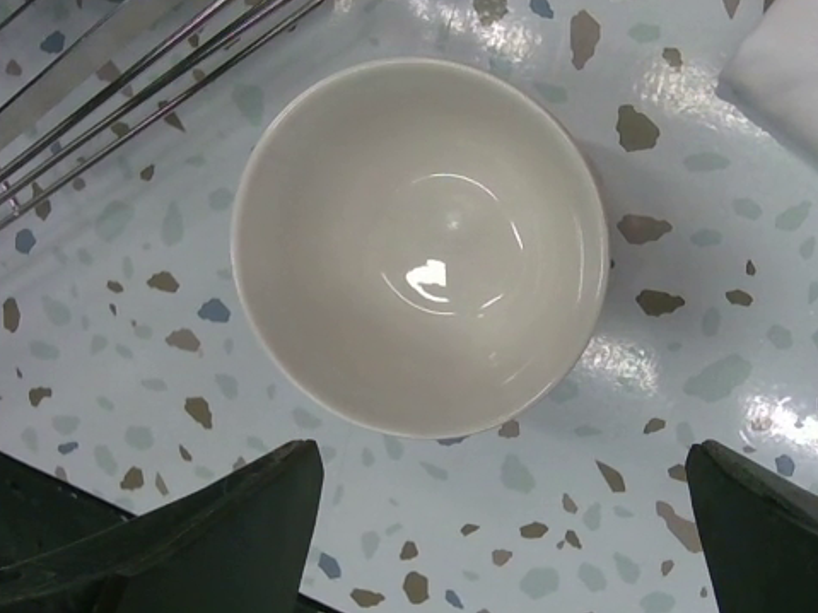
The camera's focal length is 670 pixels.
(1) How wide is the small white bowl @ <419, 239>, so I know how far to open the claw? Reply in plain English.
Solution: The real width of the small white bowl @ <419, 239> is roughly 11.6 cm.
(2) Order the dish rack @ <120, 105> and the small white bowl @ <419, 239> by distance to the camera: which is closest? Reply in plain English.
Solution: In the depth comparison of the dish rack @ <120, 105> and the small white bowl @ <419, 239>, the closer one is the small white bowl.
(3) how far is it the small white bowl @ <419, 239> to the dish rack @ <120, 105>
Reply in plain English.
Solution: The actual distance between the small white bowl @ <419, 239> and the dish rack @ <120, 105> is close to 18.2 cm.
